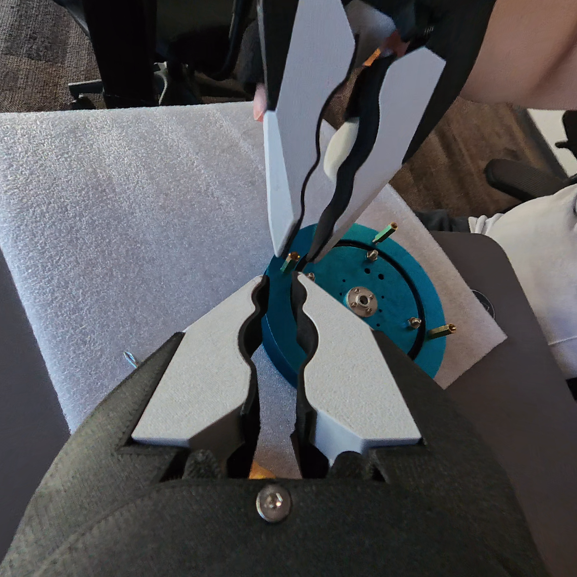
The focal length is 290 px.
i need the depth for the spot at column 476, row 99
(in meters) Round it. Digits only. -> 0.30
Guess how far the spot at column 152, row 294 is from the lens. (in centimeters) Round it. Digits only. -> 17
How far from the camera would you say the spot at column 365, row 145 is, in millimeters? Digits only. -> 139
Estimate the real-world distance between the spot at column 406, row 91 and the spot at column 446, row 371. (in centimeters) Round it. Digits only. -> 17
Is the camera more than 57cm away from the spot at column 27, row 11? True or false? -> True.
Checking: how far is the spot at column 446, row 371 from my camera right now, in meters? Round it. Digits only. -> 0.21
